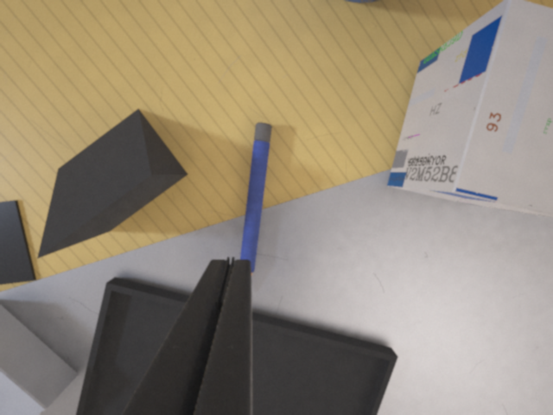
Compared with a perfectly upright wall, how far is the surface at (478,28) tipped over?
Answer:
roughly 0 deg
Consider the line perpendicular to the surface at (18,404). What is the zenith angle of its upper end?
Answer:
roughly 0 deg
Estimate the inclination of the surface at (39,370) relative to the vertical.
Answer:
roughly 0 deg
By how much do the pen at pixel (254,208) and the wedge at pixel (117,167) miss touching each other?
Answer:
roughly 41 millimetres
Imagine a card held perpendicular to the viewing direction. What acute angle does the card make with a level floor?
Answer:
roughly 7 deg
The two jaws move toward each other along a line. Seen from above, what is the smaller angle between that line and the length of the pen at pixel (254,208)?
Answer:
roughly 83 deg
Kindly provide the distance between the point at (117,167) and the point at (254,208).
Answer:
roughly 79 millimetres
